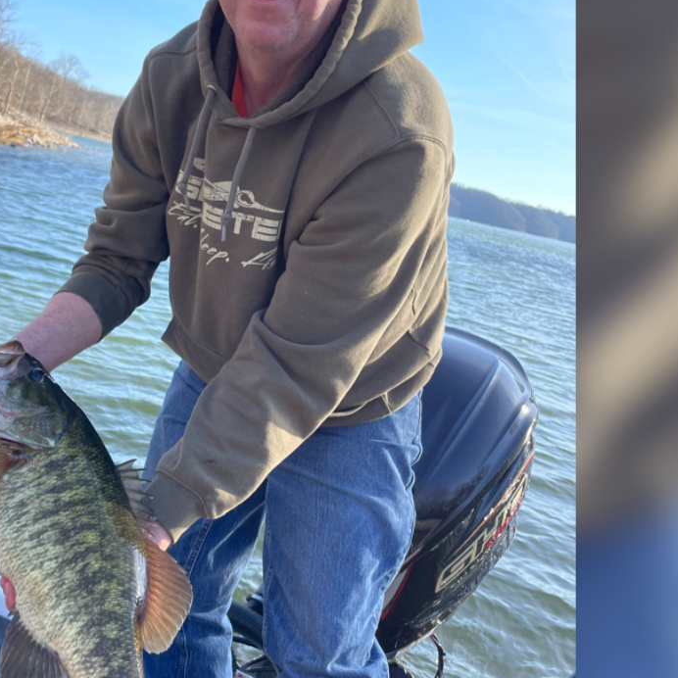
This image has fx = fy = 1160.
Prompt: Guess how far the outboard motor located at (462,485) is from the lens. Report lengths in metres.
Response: 1.71

